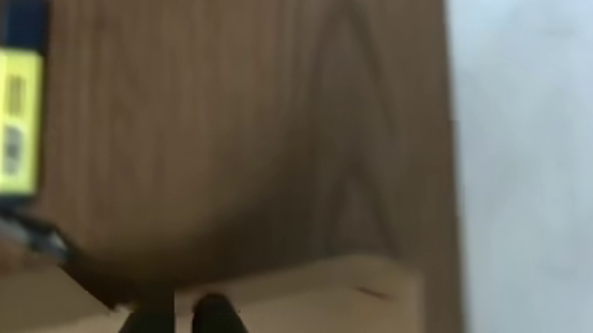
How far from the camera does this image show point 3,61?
316mm

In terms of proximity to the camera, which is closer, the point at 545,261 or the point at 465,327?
the point at 545,261

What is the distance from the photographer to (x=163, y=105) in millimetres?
387

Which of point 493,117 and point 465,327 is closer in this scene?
point 493,117

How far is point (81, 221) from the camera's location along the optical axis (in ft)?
1.195

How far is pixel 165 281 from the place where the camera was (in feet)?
1.310

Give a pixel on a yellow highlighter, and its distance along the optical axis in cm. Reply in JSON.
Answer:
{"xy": [11, 117], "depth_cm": 32.2}

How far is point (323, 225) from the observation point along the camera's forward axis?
466mm

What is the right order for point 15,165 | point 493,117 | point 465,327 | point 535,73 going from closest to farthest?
point 15,165 → point 535,73 → point 493,117 → point 465,327

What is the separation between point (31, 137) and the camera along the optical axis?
1.082 feet

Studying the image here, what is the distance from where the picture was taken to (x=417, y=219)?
20.36 inches

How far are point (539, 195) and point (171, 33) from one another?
0.923ft

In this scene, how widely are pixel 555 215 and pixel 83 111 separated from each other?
1.071 feet

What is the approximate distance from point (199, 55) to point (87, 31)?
74 mm

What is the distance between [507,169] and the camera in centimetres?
50.9

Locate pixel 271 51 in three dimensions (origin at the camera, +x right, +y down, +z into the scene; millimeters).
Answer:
(-18, -76, 429)

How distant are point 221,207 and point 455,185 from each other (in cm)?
20.9

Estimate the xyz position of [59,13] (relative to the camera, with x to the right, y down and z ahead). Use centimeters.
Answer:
(-13.4, -8.6, 34.5)
